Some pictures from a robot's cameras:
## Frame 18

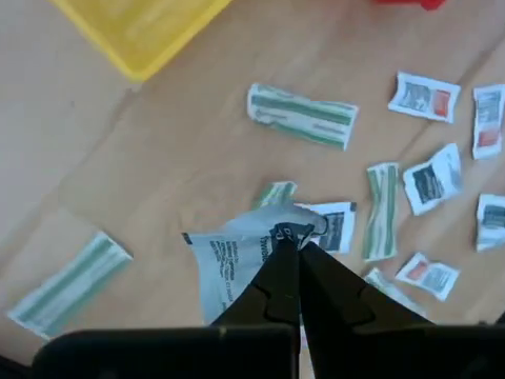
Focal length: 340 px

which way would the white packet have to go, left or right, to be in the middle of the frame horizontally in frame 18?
left

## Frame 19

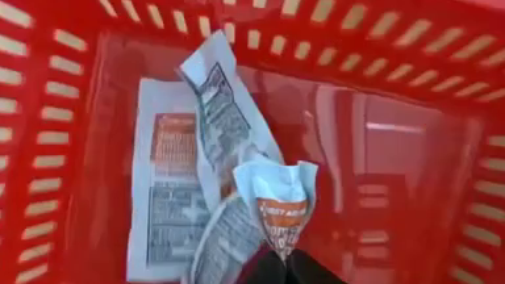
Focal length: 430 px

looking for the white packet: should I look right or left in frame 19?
left

